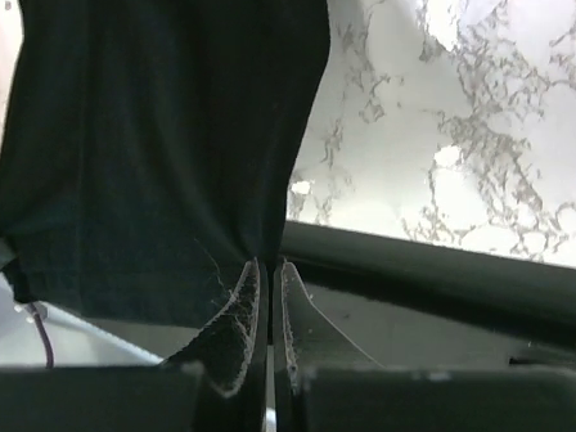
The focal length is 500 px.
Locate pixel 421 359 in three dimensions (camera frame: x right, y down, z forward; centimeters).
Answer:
(6.8, 7.3, 25.9)

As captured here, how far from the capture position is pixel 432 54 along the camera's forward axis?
0.19m

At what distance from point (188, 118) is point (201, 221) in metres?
0.05

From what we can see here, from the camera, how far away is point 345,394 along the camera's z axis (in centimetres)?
3.3

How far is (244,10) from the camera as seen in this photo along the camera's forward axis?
0.22 meters

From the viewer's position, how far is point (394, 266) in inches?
9.83

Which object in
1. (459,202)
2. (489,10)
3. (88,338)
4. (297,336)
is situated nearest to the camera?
(297,336)

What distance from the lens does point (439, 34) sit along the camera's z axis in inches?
7.28

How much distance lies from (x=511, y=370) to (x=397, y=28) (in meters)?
0.18

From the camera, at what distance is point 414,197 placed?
22.2 centimetres

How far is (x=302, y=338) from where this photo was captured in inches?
3.44

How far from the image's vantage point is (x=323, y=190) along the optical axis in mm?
252

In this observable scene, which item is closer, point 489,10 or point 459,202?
point 489,10

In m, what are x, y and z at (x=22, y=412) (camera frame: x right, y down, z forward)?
(-0.017, 0.013, 0.032)

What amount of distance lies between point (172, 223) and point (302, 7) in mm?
122

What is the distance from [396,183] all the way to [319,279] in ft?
0.27

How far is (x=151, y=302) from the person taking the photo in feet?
0.91

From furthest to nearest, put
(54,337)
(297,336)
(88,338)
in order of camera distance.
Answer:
1. (54,337)
2. (88,338)
3. (297,336)

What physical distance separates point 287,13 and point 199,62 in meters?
0.05

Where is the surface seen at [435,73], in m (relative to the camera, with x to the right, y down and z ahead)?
(0.057, -0.055, 0.193)

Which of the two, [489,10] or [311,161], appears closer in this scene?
[489,10]

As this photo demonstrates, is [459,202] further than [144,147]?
No

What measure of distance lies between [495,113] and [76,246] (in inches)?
8.88
